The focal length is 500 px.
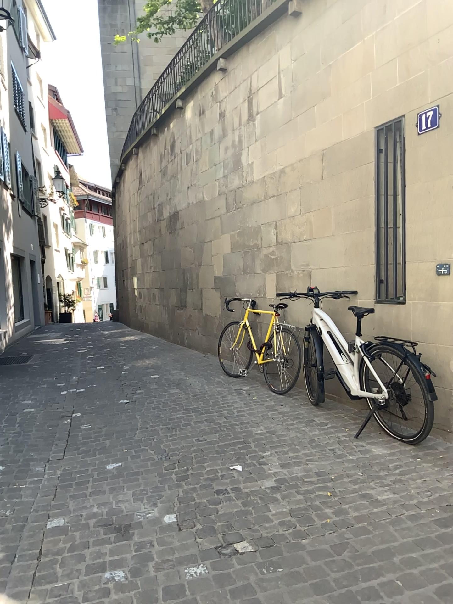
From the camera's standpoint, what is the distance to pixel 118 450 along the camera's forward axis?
3.80 meters

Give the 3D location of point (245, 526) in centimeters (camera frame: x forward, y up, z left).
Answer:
(255, -114, -9)

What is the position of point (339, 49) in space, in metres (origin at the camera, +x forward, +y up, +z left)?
(4.52, 2.24, -1.01)

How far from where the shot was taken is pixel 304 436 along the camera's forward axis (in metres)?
3.79

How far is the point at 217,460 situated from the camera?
136 inches

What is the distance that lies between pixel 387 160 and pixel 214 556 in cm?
319

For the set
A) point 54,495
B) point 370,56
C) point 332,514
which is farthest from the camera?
point 370,56

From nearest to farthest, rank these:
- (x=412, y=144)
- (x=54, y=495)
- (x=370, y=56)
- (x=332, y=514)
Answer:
(x=332, y=514) < (x=54, y=495) < (x=412, y=144) < (x=370, y=56)

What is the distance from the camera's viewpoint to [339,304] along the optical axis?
4.56 metres

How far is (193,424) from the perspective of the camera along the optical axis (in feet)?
14.1

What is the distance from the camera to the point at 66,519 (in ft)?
9.15

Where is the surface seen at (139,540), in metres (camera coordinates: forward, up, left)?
(2.51, -1.19, 0.44)

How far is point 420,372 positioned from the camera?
337 centimetres

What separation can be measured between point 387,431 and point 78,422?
2690 mm

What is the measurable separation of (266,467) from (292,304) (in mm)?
2005

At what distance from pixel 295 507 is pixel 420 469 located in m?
0.88

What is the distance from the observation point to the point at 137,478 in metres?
3.26

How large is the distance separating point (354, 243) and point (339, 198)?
456 mm

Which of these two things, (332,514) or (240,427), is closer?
(332,514)

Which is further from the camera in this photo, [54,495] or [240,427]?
[240,427]

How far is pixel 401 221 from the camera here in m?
3.91

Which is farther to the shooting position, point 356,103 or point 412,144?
point 356,103

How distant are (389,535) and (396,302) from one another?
2.01 m
